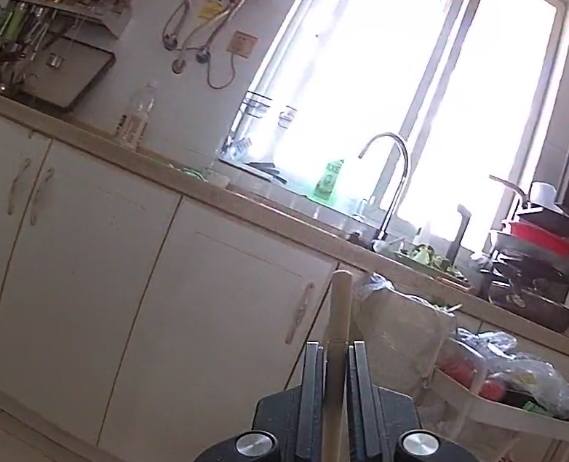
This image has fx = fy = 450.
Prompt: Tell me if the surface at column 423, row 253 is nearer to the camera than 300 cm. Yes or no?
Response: yes

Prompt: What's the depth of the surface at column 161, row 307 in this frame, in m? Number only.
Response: 0.961

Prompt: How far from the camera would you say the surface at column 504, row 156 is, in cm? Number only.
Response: 160.9

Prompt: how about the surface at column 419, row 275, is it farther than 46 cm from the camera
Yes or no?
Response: yes

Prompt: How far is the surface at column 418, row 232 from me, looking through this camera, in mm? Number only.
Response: 1544

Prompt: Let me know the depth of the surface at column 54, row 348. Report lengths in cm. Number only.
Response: 96.1

